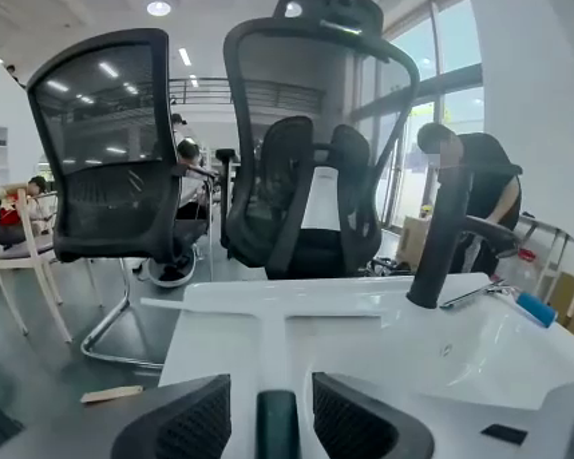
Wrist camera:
> Would you say the point at x=181, y=107 is behind the point at x=92, y=238, depth-wise, from the camera's view?
Yes.
> Tell which is farther away: the point at x=422, y=118 or the point at x=331, y=268.
The point at x=422, y=118.
> How far off is the point at x=392, y=134 from whoever took this picture? A rough figure will do.
About 55 centimetres.
